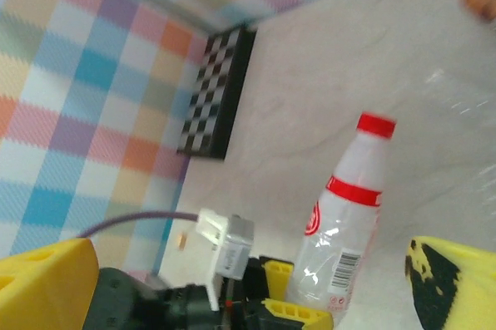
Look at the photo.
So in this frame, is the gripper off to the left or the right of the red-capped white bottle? left
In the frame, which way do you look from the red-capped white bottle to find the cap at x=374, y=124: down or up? up
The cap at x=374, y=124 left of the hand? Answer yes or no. no
